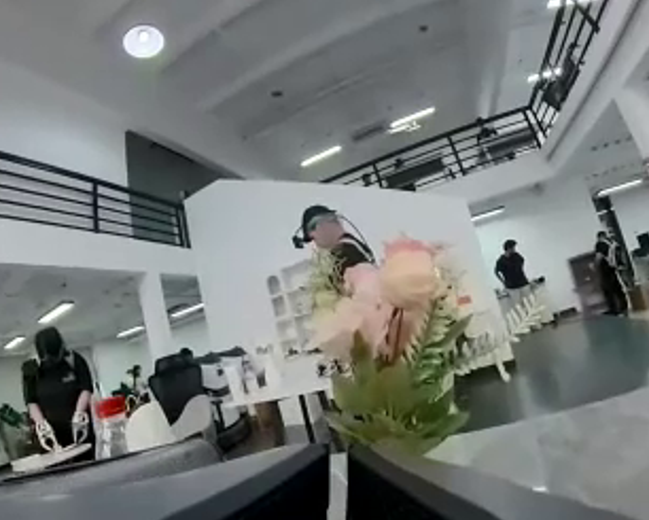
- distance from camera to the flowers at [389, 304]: 0.17 meters
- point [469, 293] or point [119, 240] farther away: point [119, 240]
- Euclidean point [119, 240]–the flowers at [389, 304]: 4.57 meters
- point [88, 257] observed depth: 3.41 meters
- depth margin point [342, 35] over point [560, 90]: 1.69 meters
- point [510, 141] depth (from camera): 4.69 meters
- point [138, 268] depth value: 3.98 meters
